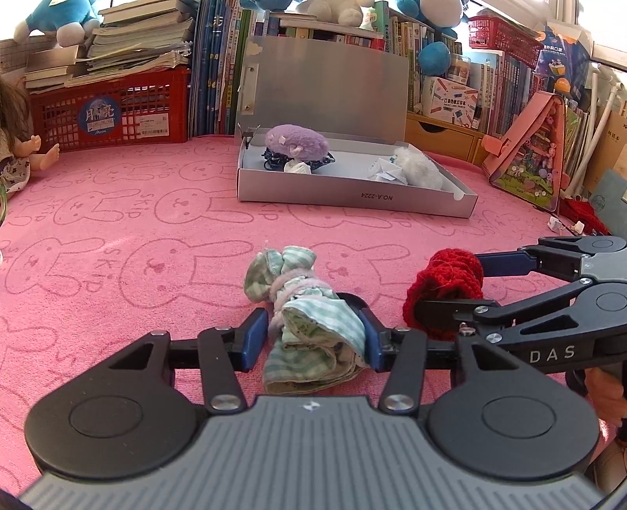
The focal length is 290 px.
Give me the direct distance from the spot at (472, 135) to the spot at (367, 93). Measure in inches.
10.9 inches
Give me the range from the camera to the spot at (367, 93). Measure in inches.
19.4 inches
In this picture, how far from the camera is the spot at (245, 27)? Measure in inches.
16.5 inches
which is nearer, the spot at (182, 298) or the spot at (472, 135)
the spot at (182, 298)
From the camera, how far is the spot at (439, 101)? Measure in inches.
21.0 inches
How far into the scene is the spot at (465, 368), counting from the camera? Measure in inches.
2.7 inches
